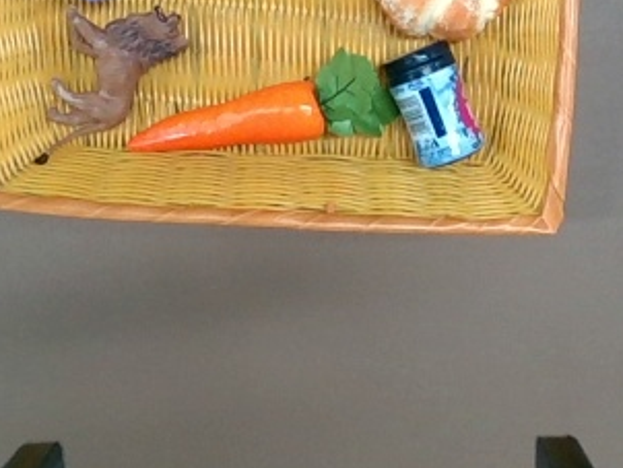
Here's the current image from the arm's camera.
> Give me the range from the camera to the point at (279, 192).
approx. 53.8 cm
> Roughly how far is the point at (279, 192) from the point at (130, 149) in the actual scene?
approx. 11.4 cm
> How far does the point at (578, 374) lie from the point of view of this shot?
approx. 59.9 cm
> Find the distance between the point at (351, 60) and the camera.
approx. 51.1 cm
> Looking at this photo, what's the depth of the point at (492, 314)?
approx. 59.2 cm
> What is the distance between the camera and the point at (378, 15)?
approx. 54.2 cm
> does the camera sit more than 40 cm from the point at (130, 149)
yes
